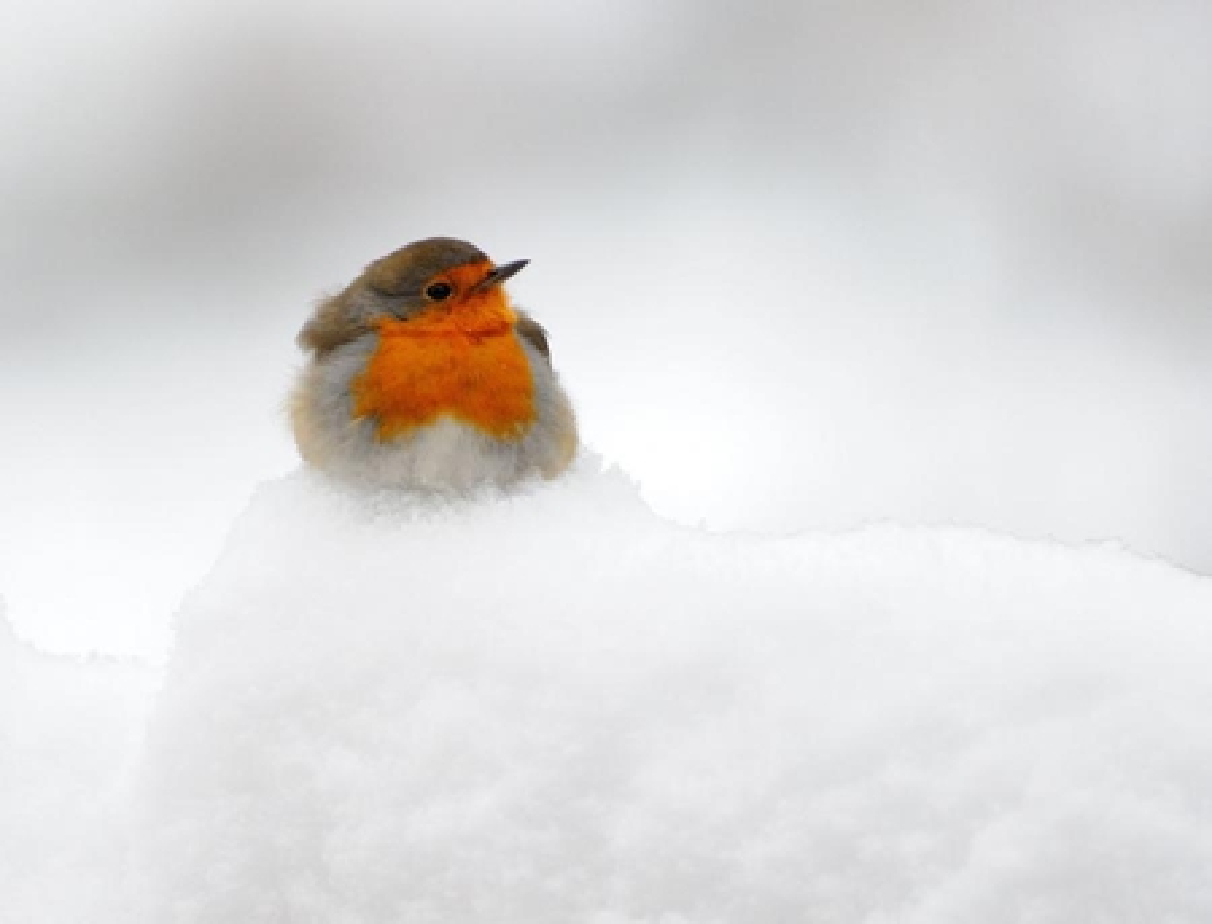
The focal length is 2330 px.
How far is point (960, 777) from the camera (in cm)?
40.5
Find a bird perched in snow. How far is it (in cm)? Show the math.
Pixel: (429, 375)
Edges: (300, 343), (572, 410)
Apparent size = √((572 − 300)² + (410 − 343)²) = 280 px
Physical size ≈ 7.6 cm
Depth = focal length × physical size ÷ apparent size = 2330 × 7.6 ÷ 280 = 63.2 cm
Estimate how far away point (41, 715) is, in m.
0.468
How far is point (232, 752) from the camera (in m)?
0.435
